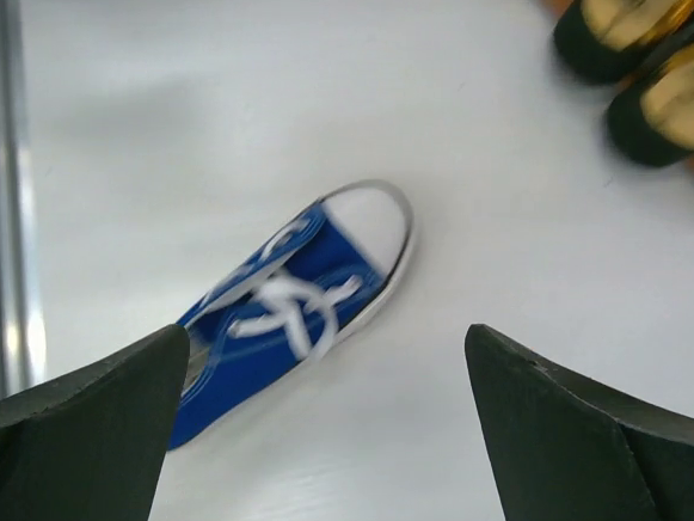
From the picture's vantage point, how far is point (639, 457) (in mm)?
66

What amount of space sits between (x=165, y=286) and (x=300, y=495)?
179 mm

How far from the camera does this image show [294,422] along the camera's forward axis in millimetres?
333

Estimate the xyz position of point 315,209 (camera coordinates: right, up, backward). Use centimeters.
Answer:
(-2.2, 3.5, -32.3)

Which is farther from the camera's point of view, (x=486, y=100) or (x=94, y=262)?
(x=486, y=100)

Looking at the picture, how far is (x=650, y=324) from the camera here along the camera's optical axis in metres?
0.37

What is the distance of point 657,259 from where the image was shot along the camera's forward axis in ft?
1.26

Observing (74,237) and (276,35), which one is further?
(276,35)

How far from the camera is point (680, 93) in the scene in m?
0.31

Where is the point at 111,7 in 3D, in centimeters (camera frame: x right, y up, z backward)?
(-19.0, 20.4, -37.7)

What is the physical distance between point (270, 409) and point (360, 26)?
0.32 metres

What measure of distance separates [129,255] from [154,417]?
254 millimetres

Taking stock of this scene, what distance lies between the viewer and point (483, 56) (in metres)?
0.40

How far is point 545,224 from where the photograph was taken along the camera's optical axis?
1.243 feet

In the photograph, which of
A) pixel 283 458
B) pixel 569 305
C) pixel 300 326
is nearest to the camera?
pixel 300 326

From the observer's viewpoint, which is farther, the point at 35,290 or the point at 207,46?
the point at 207,46

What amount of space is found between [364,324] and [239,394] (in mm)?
105

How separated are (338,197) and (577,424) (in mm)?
263

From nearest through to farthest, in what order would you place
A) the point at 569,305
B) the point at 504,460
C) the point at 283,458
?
the point at 504,460 < the point at 283,458 < the point at 569,305

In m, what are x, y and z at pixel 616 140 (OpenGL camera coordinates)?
(0.205, 0.091, -0.358)

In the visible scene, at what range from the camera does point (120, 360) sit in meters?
0.11

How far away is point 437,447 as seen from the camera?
1.115ft

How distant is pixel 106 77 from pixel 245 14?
122mm
